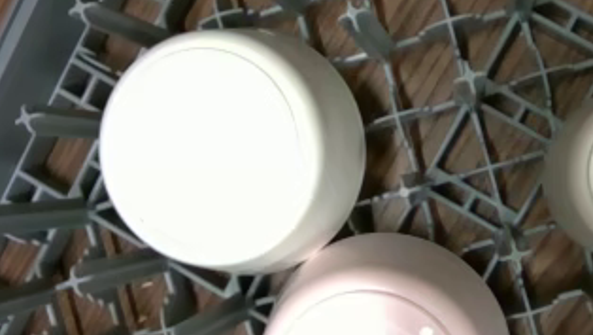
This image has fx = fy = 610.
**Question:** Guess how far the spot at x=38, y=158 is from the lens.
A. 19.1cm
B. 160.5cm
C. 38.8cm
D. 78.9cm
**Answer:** C

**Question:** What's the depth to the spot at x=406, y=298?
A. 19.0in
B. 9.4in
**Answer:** B

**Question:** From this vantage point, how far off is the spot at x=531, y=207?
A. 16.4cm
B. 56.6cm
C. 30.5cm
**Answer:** C

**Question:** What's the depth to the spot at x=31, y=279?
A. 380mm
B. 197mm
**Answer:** A

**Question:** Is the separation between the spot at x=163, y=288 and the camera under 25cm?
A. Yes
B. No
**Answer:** B

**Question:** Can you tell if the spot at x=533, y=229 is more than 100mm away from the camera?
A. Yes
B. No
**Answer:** A

